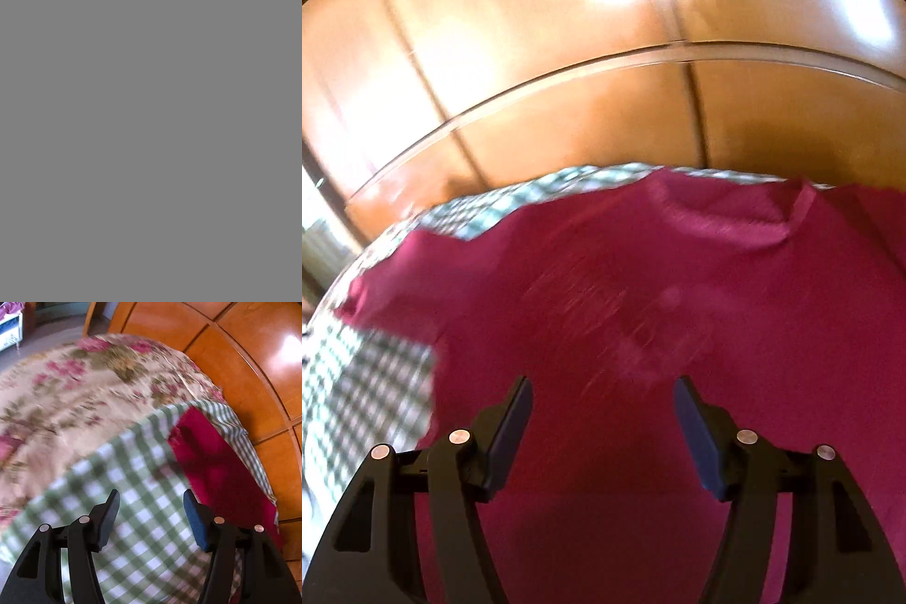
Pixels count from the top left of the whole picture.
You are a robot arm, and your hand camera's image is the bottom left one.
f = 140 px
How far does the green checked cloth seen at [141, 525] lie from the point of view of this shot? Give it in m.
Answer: 0.138 metres
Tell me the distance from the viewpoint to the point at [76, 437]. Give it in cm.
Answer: 13.2 centimetres
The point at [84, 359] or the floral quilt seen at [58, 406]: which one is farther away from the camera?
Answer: the point at [84, 359]
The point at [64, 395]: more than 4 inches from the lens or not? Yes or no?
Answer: yes
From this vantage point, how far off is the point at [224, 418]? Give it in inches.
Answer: 12.0 inches
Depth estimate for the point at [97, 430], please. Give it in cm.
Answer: 14.5 centimetres
